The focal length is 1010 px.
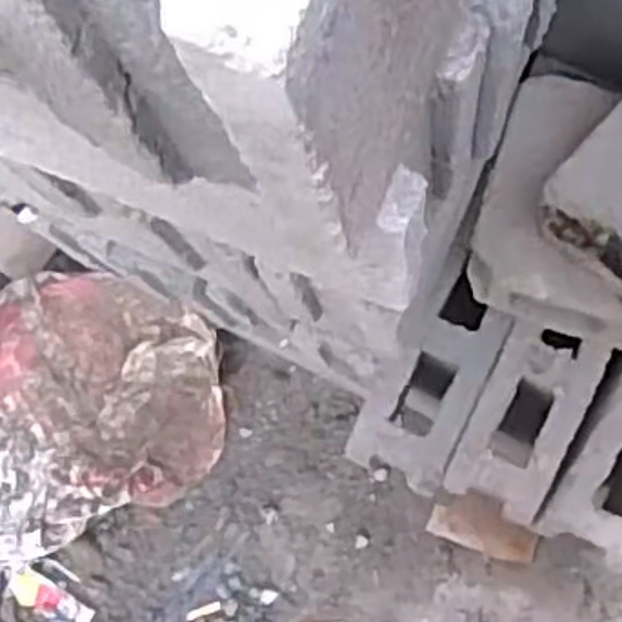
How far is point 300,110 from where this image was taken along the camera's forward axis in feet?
0.80

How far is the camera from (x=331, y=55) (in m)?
0.25

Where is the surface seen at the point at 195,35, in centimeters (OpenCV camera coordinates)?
(-2.4, -5.8, 22.3)

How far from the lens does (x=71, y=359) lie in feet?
4.11

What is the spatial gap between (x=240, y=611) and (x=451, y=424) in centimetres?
48.0

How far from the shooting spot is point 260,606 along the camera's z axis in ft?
4.21

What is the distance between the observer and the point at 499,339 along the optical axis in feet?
3.17

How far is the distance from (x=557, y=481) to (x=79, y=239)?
0.53 m

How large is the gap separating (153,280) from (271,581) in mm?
465

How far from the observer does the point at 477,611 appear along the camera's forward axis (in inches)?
50.17

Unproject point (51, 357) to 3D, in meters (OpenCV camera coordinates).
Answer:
(-0.315, 0.059, 1.245)

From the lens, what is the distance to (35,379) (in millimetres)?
1238

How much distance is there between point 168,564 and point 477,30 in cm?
101.1

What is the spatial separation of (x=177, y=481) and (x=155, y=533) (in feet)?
0.24

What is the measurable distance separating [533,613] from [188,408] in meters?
0.52

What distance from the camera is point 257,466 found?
1.33 m

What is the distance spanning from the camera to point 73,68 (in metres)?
0.29

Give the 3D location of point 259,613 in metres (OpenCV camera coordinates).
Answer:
(-0.067, 0.393, 1.281)
